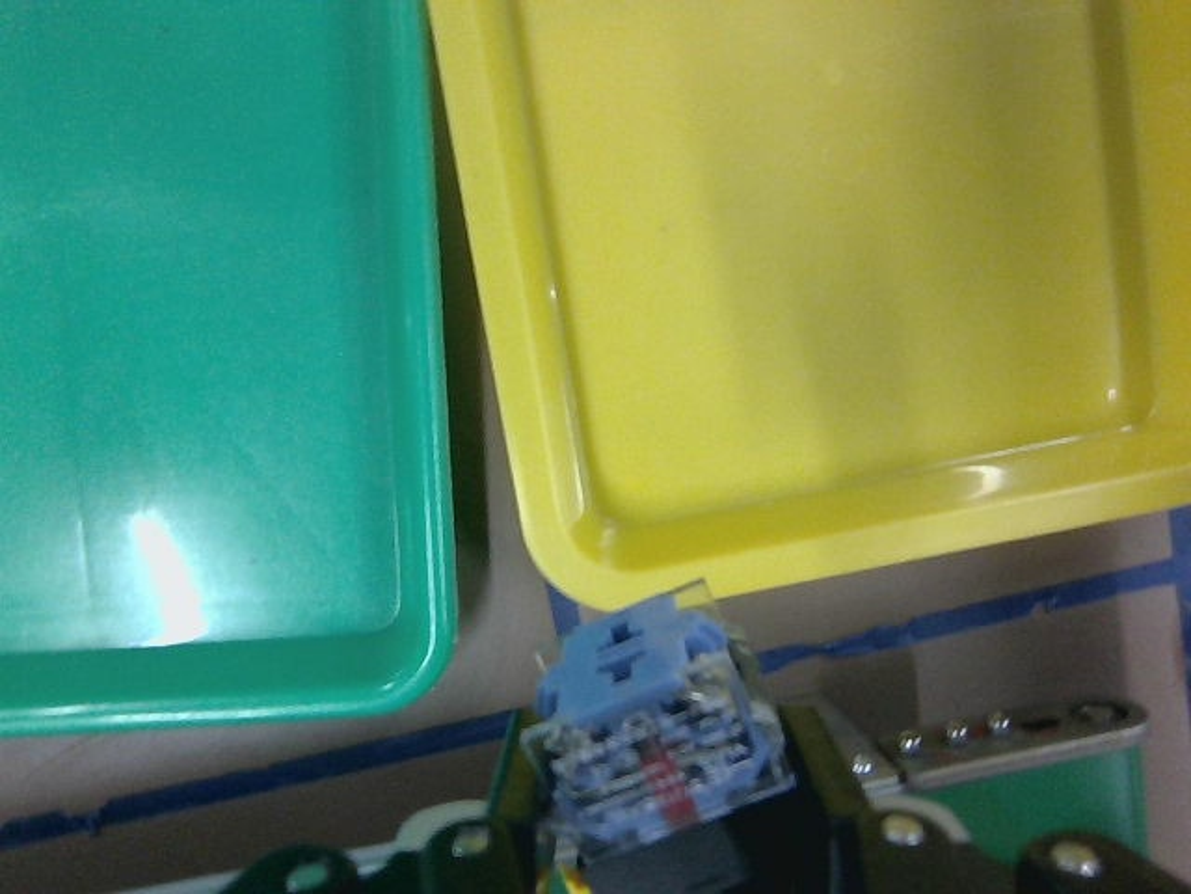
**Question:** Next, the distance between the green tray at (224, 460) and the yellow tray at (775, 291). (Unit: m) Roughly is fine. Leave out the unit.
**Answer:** 0.20

